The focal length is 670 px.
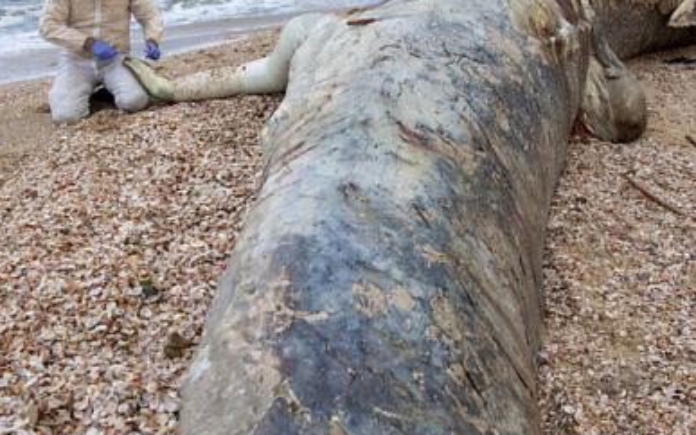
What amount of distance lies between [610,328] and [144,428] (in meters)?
1.73

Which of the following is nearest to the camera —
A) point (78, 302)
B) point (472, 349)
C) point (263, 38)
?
point (472, 349)

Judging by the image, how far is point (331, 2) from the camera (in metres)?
9.15

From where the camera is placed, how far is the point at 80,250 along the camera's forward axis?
8.93ft

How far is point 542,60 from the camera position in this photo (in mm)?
2986

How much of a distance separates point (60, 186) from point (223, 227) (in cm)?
108

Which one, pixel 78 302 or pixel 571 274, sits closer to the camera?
pixel 78 302

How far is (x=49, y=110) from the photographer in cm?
505

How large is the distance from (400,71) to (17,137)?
3198mm

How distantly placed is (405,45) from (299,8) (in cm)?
679

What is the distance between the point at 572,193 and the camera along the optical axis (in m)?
3.44

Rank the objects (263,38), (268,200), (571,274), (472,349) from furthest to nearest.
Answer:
(263,38)
(571,274)
(268,200)
(472,349)

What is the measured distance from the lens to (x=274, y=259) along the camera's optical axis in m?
1.68

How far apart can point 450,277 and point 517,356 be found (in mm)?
324

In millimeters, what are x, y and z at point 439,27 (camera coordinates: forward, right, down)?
(2715, 376, -781)

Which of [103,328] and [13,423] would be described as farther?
[103,328]

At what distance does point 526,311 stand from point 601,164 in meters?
1.97

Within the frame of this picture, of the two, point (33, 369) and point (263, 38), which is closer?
point (33, 369)

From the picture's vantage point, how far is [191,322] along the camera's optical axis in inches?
90.5

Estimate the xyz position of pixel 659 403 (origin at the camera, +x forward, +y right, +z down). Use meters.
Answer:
(2.27, 1.02, 0.61)

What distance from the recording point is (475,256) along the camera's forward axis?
6.14 feet

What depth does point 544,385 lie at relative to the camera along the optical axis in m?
2.30

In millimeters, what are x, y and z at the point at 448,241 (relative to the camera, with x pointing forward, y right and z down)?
(1813, 270, 64)
